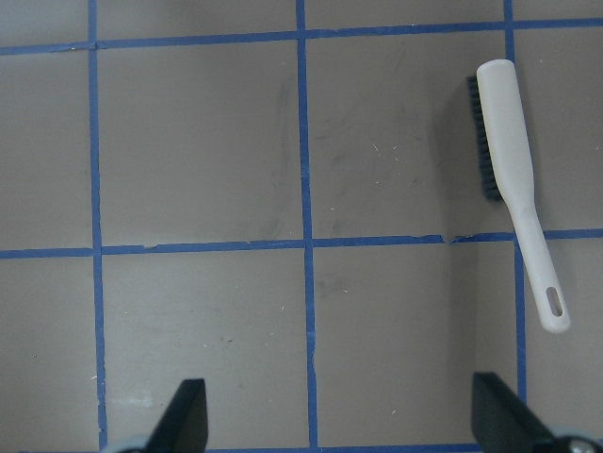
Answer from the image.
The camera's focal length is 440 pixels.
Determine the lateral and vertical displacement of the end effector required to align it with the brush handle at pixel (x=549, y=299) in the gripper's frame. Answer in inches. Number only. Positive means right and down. 8.6, 1.4
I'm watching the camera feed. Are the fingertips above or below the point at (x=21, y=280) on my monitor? below
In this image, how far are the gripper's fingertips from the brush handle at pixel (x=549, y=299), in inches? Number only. 13.2
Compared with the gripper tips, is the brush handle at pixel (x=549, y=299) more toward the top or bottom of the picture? top
